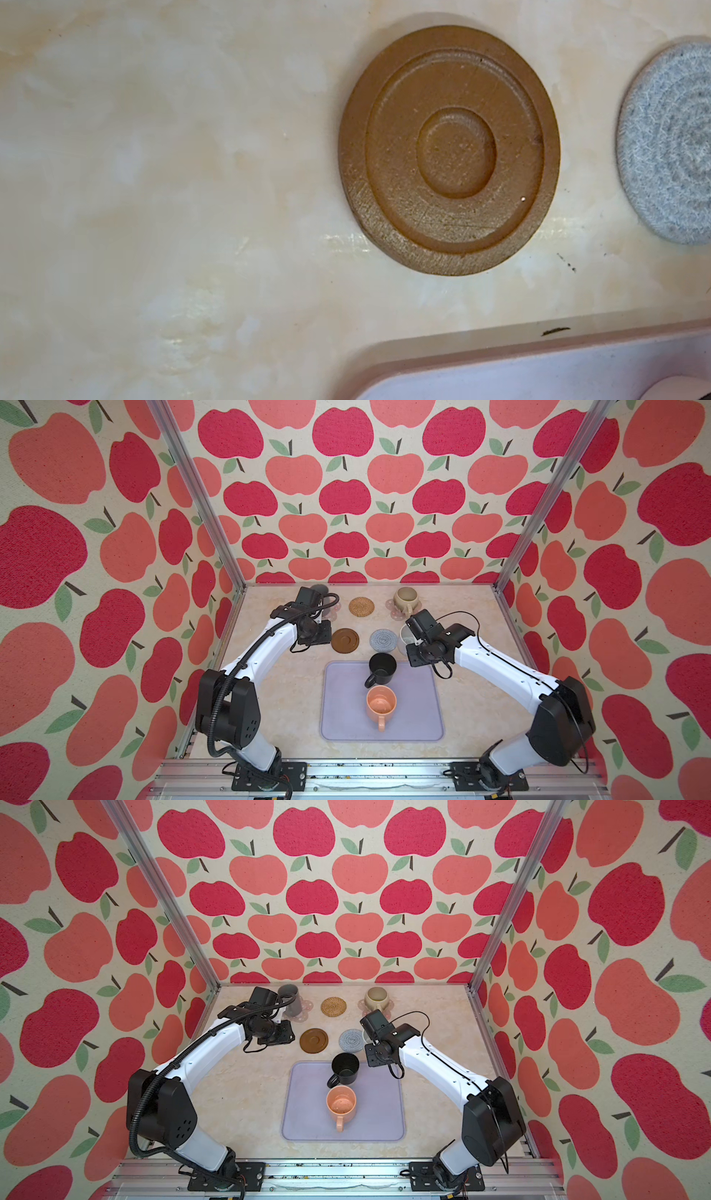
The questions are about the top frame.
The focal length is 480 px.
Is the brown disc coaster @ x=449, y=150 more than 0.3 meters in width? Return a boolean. false
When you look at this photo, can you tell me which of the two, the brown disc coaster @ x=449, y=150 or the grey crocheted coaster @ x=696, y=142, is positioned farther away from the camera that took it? grey crocheted coaster
